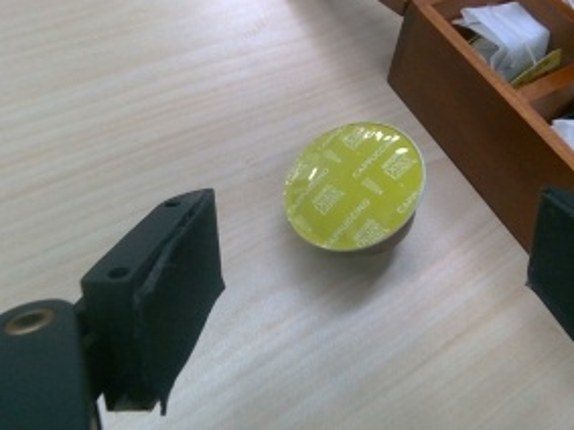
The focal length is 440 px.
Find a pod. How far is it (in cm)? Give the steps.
Position in the image: (355, 187)
Edges: (284, 186), (422, 186)
Size in pixels = 422 − 284 = 138 px
Actual size ≈ 5.2 cm
Distance from the camera = focal length × actual size / size in pixels = 440 × 5.2 / 138 = 16.6 cm
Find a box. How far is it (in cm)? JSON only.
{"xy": [469, 134], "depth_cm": 19.3}
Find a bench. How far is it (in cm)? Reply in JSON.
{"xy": [55, 96], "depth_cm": 20.7}
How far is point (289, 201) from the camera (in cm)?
16.7
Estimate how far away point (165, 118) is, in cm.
20.8
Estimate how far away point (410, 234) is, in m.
0.19
